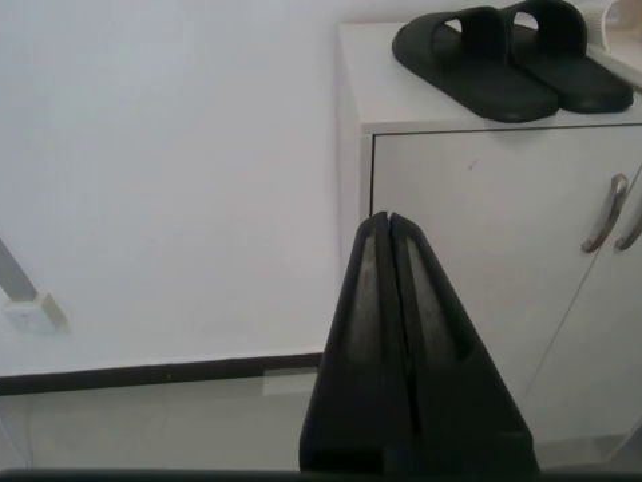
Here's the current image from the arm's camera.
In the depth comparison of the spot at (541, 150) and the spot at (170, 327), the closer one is the spot at (541, 150).
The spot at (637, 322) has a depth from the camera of 46.9cm.
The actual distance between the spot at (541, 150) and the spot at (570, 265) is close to 14.6cm.
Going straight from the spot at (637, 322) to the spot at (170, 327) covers 70.4cm.
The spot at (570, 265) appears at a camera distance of 40.7cm.
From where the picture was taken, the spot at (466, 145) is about 31.4cm away.
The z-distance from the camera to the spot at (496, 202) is 35.0cm.
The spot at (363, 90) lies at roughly 33.5cm from the camera.
